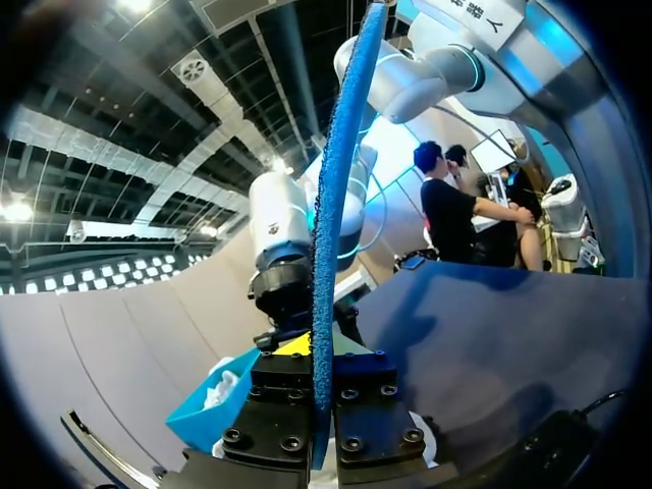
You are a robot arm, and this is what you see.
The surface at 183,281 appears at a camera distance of 2.19 m.
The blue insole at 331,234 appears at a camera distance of 0.07 m.
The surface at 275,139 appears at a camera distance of 5.83 m.
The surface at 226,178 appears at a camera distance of 5.87 m.
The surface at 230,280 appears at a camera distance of 2.53 m.
